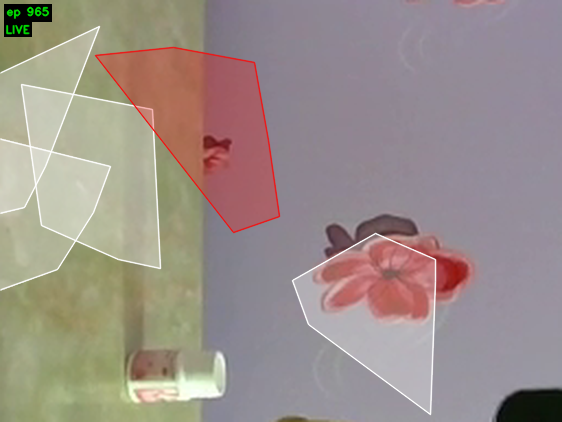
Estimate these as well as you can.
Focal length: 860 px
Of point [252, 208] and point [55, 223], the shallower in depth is point [55, 223].
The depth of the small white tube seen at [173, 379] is 465 mm.
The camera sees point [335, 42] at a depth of 751 mm.
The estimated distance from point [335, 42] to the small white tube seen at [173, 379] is 385 mm.
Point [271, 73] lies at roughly 754 mm from the camera.
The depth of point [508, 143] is 693 mm.
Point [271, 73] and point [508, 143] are 208 mm apart.
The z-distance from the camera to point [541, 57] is 709 mm.
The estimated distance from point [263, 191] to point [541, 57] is 248 mm.
